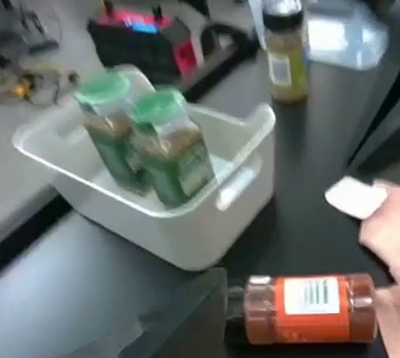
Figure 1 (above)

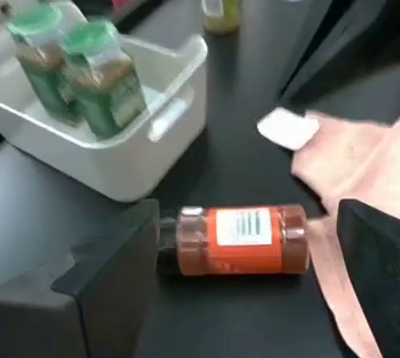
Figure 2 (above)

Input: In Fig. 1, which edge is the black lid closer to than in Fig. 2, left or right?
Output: right
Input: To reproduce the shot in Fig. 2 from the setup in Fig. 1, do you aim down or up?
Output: down
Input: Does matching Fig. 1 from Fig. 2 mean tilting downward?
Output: no
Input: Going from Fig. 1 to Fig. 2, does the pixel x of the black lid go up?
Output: no
